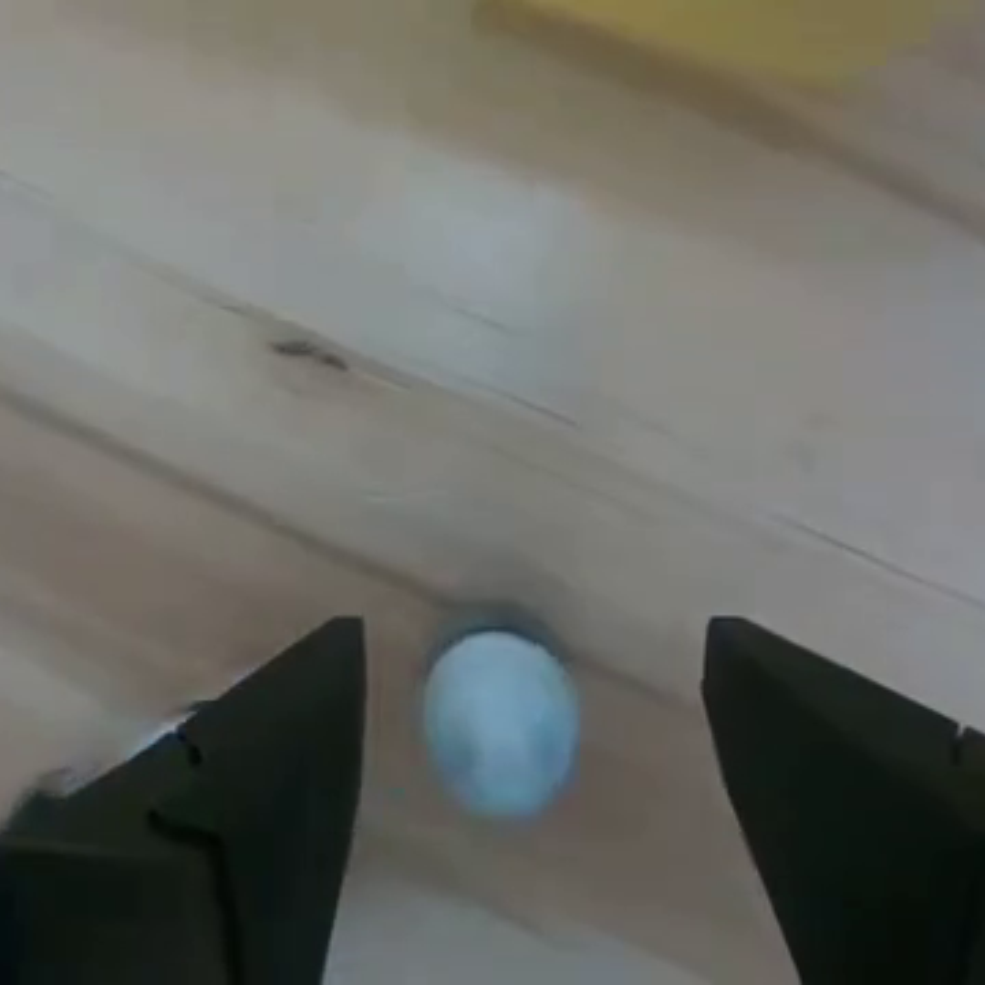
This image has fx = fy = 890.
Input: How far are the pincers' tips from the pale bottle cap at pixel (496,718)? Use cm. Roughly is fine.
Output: 1
